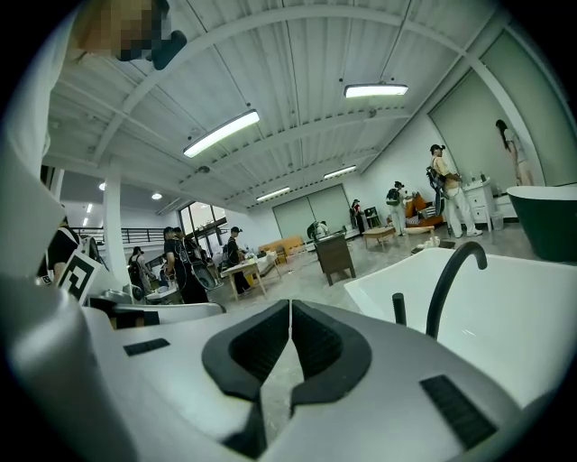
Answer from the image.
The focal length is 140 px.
Which of the spot at 396,143 and the spot at 214,146 is the camera farther from? Answer in a sentence. Answer: That would be the spot at 396,143.
how far the spot at 370,134 from the spot at 396,143
Tell me briefly. Answer: Around 0.92 m, point to point.
Which is the far one, the spot at 362,127 or the spot at 289,175? Answer in a sentence. Answer: The more distant is the spot at 289,175.
Compute the depth of the spot at 370,134 in camera coordinates. Answer in a sentence. Answer: Its depth is about 3.02 m.
Given 7 m, is the spot at 401,180 nearer the camera than that? Answer: Yes.
How far away does the spot at 314,154 sit from the point where this was shot? Answer in a sentence. Answer: It's 3.53 m away.
